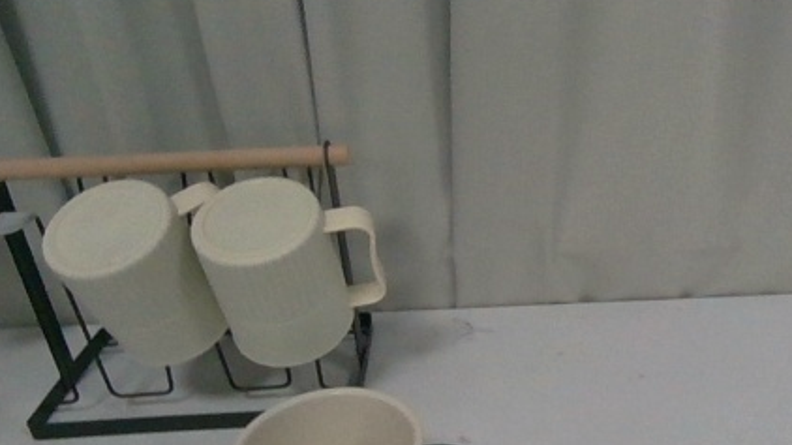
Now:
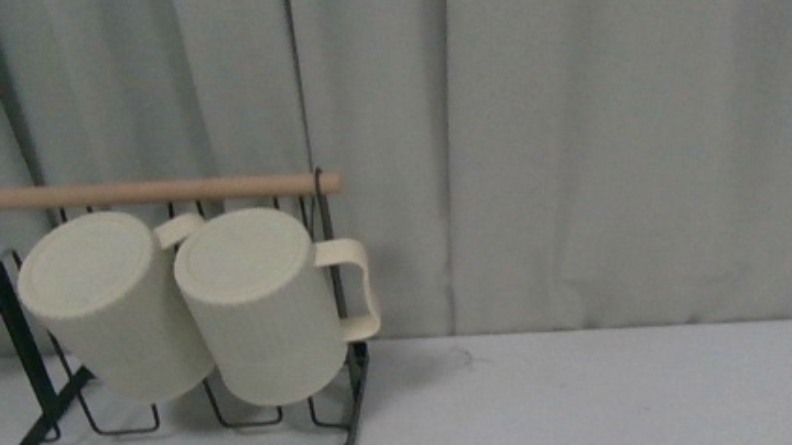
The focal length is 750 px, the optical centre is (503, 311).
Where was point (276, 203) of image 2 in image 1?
[286, 174]
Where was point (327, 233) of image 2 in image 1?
[335, 202]
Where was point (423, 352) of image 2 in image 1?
[425, 323]
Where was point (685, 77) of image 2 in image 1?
[679, 57]
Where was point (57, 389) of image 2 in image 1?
[74, 354]
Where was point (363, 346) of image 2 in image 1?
[367, 317]
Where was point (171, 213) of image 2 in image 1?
[185, 183]
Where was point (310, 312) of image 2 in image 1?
[320, 276]
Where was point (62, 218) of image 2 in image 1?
[80, 188]
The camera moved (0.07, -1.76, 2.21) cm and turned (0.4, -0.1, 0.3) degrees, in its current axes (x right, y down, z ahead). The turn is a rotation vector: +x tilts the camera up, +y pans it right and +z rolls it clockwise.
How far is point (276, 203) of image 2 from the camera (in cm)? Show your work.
Match in image 1: (286, 174)
Lens distortion: small
With the camera's turn undone = (286, 174) rotated by (-0.4, 0.1, -0.3) degrees = (287, 181)
Parallax in y = 181 - 203 = -22 px
Pixels from centre = 181 - 311 = -130 px
Depth = (focal length * move down - pixels from centre * move ahead) / parallax = (750 * (-1.76) - (-130) * 2.21) / (-22) = (-1320 - (-287.3)) / (-22) = -1032.7 / (-22) = 46.9 cm
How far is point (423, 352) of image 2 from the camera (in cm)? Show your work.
Match in image 1: (425, 323)
Lens distortion: small
With the camera's turn undone = (425, 323) rotated by (-0.4, 0.1, -0.3) degrees = (426, 329)
Parallax in y = 329 - 352 = -23 px
Pixels from centre = 329 - 311 = 18 px
Depth = (focal length * move down - pixels from centre * move ahead) / parallax = (750 * (-1.76) - 18 * 2.21) / (-23) = (-1320 - 39.78) / (-23) = -1359.78 / (-23) = 59.1 cm
